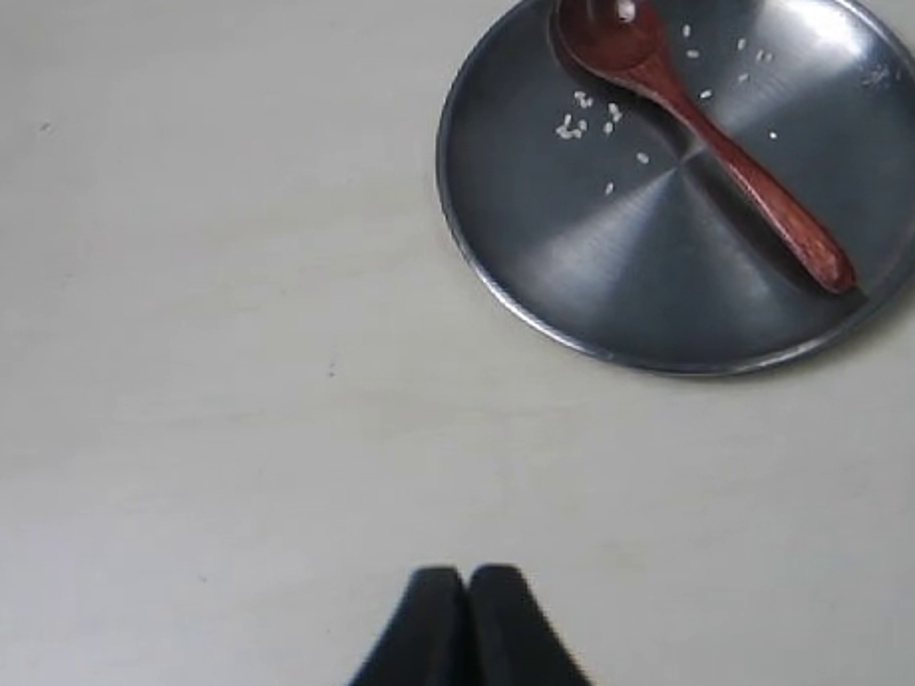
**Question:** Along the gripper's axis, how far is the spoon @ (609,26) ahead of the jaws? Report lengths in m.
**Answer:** 0.357 meters ahead.

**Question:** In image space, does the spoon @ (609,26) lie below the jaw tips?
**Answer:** No.

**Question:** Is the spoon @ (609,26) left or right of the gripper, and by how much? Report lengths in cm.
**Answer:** Close to 6.6 centimeters right.

